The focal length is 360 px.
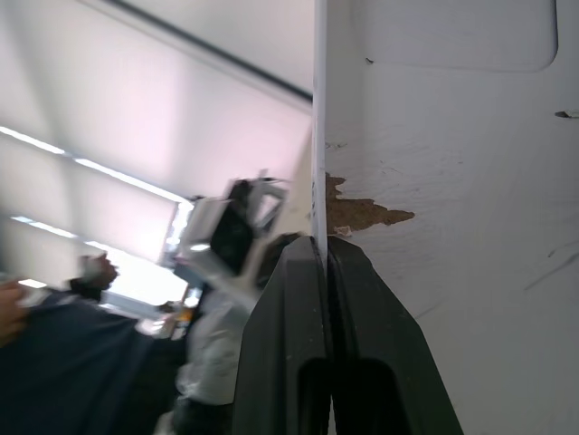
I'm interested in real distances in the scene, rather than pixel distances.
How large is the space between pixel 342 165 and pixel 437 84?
5.0cm

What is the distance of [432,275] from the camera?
0.113 m

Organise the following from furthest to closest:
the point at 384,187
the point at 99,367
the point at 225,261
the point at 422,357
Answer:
the point at 99,367, the point at 225,261, the point at 384,187, the point at 422,357

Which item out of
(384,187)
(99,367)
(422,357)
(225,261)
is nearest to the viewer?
(422,357)

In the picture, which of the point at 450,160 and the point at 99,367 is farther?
the point at 99,367

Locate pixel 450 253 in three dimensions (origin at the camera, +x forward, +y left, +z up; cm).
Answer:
(11.5, -5.4, -1.2)

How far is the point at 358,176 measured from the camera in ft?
0.384

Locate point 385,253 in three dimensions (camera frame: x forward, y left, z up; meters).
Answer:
(0.114, -0.032, -0.011)

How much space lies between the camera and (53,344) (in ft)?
2.861

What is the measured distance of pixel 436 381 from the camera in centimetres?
5.9

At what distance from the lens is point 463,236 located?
0.383 feet

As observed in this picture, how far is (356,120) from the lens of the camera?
0.406ft

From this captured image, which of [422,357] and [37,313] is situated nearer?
[422,357]

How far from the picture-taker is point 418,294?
0.364 ft

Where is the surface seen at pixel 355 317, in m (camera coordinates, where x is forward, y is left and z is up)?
(0.065, -0.013, -0.018)

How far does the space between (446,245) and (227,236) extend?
0.148 metres

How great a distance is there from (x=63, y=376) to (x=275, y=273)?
1010mm

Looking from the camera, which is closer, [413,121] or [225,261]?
[413,121]

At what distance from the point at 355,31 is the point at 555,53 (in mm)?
83

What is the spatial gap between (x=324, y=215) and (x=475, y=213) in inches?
2.38

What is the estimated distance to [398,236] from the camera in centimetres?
11.5

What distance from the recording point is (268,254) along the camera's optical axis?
0.237 meters
